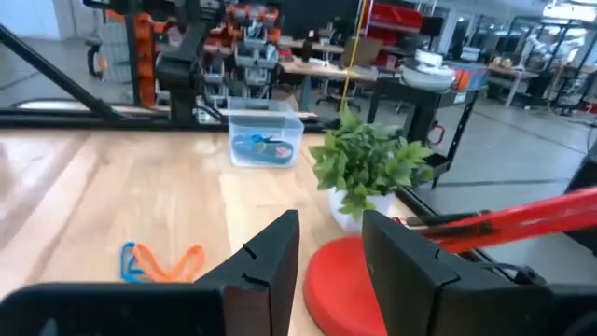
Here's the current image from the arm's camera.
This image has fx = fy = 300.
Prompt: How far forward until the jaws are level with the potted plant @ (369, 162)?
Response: 24.8cm

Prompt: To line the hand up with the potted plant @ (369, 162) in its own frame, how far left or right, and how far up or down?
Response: Right: 7.2cm and down: 6.4cm

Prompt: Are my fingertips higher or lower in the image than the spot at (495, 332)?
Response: Higher

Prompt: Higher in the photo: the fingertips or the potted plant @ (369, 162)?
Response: The potted plant @ (369, 162)

